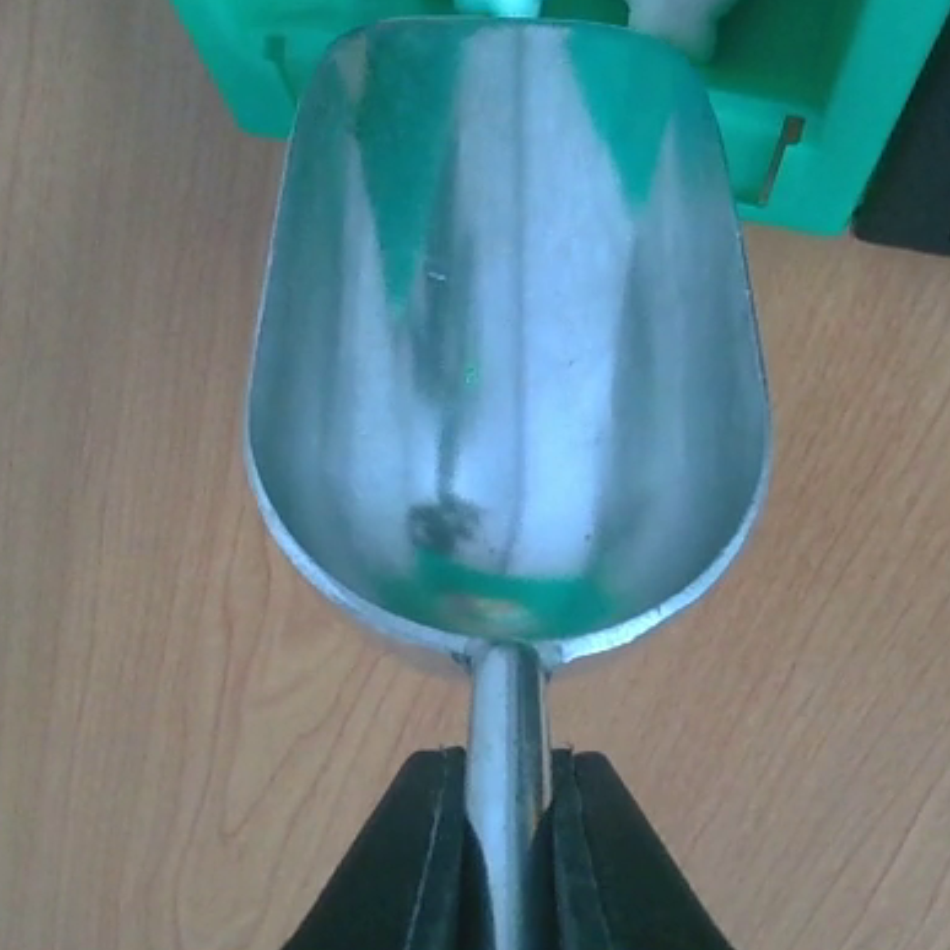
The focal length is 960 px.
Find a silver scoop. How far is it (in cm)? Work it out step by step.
Pixel: (509, 430)
Edge pixels: (273, 531), (747, 531)
Apparent span = 747 − 273 = 474 px
Real span ≈ 5.0 cm
Distance from the camera = focal length × real span / apparent span = 960 × 5.0 / 474 = 10.1 cm
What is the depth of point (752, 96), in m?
0.16
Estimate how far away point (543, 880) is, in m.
0.07
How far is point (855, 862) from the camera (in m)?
0.25
